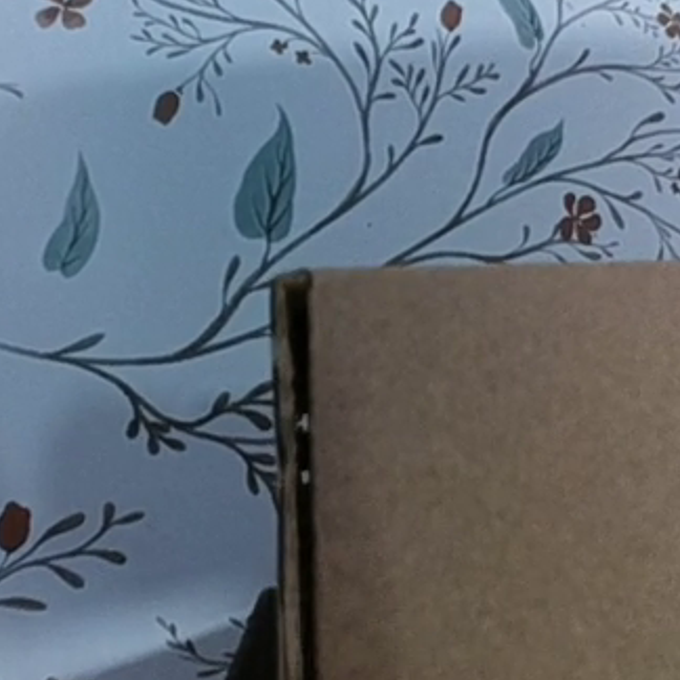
(1) Sweeping sideways from the photo's centre, which direction gets you to the leaf-and-flower patterned cloth located at [40, 53] before you hit the edge, left or right?
Solution: left
(2) Rotating the image by a full turn, which half holds the leaf-and-flower patterned cloth located at [40, 53], right or left?
Solution: left
